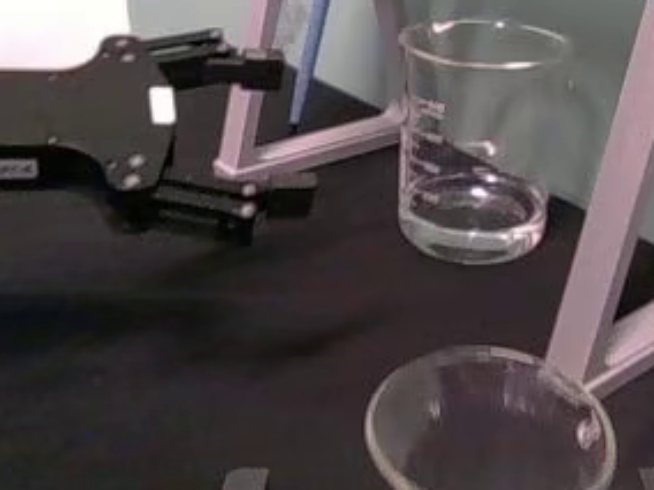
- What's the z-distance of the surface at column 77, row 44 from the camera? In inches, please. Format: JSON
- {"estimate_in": 42.9}
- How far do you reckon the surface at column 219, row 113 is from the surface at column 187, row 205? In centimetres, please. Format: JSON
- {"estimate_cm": 37.1}
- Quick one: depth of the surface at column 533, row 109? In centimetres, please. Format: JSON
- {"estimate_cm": 46.4}
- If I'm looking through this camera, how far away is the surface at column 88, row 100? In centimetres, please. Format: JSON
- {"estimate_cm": 35.4}
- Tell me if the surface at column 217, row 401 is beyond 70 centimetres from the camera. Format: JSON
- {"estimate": false}
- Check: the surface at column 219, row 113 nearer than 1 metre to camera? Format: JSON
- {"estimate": true}
